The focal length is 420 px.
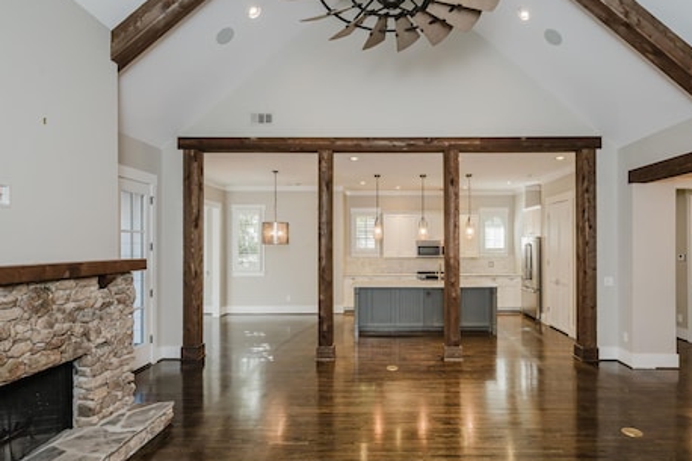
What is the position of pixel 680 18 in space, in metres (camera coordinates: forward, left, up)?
(3.38, -2.84, 1.79)

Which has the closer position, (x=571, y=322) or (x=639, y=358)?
(x=639, y=358)

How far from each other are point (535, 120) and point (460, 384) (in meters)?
3.43

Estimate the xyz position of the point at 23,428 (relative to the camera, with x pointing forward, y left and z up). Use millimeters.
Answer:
(3009, 2211, -1371)

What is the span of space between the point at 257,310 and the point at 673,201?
773 cm

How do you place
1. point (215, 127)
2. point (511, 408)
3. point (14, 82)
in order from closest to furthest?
point (14, 82) → point (511, 408) → point (215, 127)

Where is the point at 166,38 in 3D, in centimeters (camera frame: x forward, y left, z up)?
(422, 171, 185)

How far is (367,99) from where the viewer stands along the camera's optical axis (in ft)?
17.5

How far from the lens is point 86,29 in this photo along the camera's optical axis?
141 inches

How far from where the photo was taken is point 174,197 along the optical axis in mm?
5719

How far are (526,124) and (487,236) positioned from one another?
4563mm

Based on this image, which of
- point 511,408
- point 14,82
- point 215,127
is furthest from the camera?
point 215,127

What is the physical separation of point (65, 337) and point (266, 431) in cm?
165

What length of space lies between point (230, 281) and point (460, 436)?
23.2ft

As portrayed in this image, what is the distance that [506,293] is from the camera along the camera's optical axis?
9.06 m

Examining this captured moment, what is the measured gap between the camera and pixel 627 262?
500 centimetres

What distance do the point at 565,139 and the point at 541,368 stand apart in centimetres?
292

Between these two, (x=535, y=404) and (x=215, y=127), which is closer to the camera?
(x=535, y=404)

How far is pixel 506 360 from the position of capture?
5.32m

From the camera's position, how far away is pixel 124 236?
5.20 metres

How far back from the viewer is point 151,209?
18.2 feet

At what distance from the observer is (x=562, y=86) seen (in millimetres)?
5008
